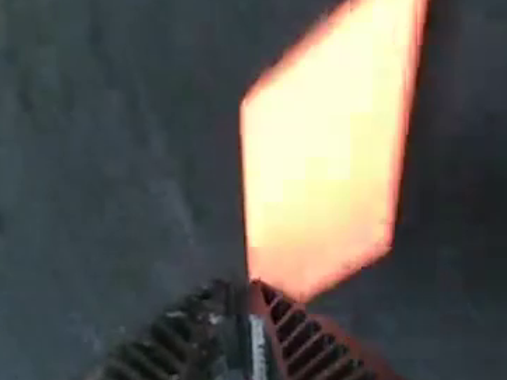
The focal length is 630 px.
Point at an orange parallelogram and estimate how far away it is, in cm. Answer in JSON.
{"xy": [325, 118], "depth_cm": 10.9}
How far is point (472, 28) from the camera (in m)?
0.099
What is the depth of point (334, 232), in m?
0.122
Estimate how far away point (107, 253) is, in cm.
13.1
